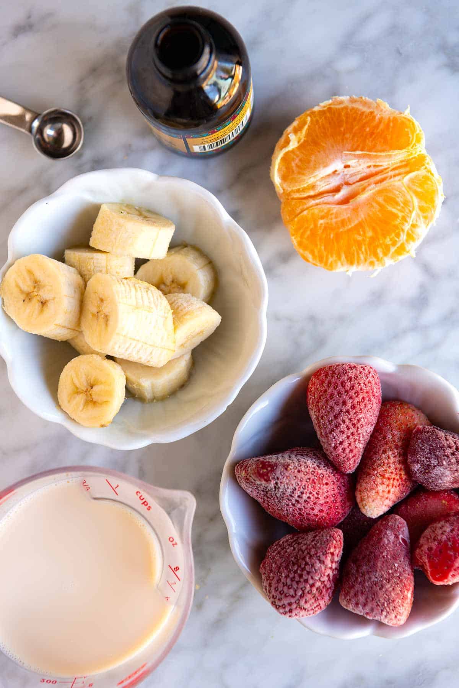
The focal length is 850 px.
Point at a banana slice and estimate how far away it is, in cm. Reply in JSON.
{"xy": [128, 320], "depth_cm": 31.4}
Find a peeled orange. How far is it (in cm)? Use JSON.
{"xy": [355, 184], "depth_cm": 35.1}
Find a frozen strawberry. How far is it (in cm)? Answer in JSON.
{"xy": [298, 487], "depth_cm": 31.7}
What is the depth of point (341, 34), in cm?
37.0
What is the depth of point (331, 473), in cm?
32.7
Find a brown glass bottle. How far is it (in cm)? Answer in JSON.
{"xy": [192, 81], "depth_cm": 30.2}
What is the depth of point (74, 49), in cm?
37.2
